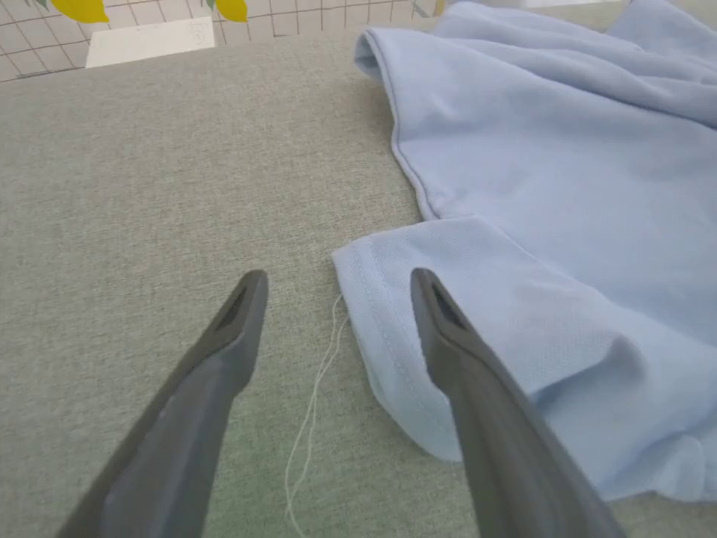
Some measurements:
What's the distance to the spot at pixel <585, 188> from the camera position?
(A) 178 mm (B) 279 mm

A

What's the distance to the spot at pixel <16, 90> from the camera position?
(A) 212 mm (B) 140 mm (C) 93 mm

A

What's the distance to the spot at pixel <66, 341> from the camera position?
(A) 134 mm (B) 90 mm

A

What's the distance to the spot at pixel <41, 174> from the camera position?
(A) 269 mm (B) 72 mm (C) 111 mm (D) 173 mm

D

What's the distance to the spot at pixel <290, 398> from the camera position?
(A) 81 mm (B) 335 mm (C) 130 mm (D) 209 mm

C

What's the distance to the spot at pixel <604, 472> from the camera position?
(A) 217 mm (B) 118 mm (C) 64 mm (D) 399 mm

B

